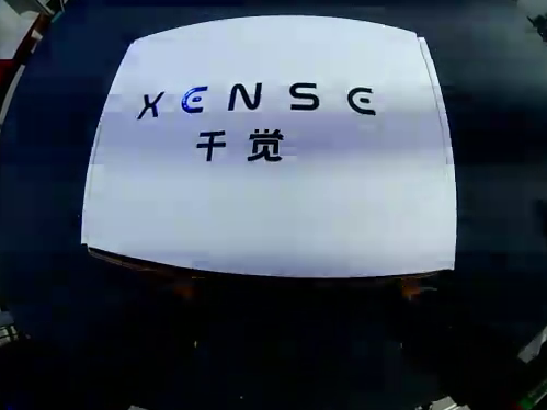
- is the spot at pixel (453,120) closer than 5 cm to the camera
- Nope
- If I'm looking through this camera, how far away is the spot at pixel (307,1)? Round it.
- I'd say 14 cm.
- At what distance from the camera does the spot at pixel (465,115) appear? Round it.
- About 12 cm from the camera.
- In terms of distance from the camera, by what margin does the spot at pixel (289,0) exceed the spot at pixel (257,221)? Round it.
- Roughly 5 cm.
